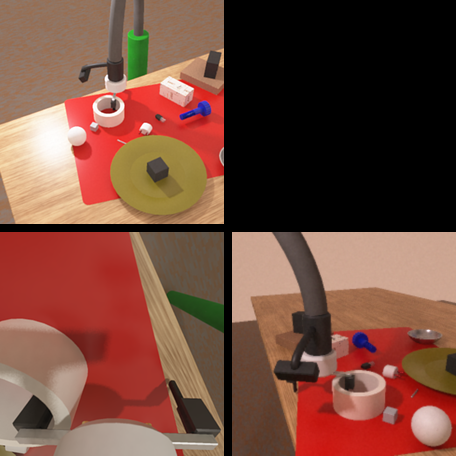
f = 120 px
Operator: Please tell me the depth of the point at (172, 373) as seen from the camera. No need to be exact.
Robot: 0.12 meters
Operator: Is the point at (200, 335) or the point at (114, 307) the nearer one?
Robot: The point at (114, 307)
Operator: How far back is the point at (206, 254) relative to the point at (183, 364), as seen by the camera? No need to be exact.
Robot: 0.65 meters
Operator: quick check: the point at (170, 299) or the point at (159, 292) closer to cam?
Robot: The point at (159, 292)
